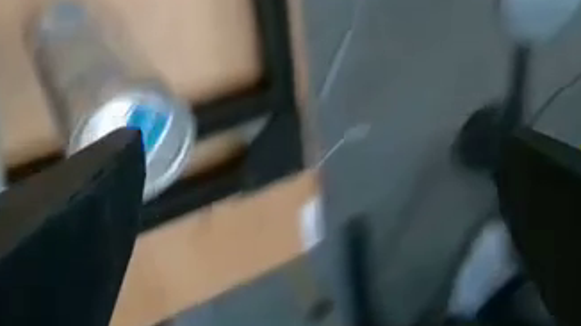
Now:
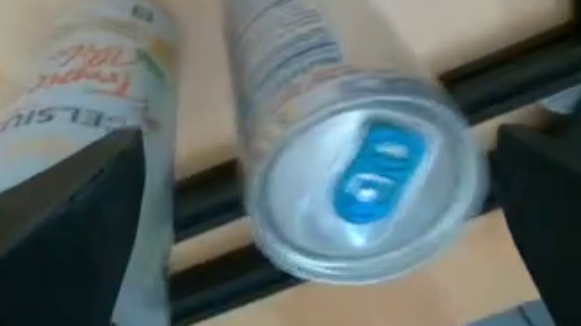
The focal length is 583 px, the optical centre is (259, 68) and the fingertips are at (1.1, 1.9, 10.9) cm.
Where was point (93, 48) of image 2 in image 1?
out of view
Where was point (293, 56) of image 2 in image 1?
[94, 71]
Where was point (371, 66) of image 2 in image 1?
[143, 78]
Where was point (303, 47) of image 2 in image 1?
[100, 67]
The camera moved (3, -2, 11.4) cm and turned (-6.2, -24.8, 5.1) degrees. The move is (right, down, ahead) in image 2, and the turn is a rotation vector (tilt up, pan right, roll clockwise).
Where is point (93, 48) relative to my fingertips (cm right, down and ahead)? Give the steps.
Match in image 1: out of view, so can't triangulate
Estimated depth ≈ 19.7 cm
Right of the camera = (x - centre x) · depth / focal length = (93 - 259) · 19.7 / 583 = -5.6 cm
Down from the camera = (y - centre y) · depth / focal length = (48 - 68) · 19.7 / 583 = -0.7 cm
From the fingertips = (right, down, depth) - fingertips = (-5.6, -0.7, 19.7) - (1.1, 1.9, 10.9) = (-6.7, -2.6, 8.8) cm
Between the fingers? no
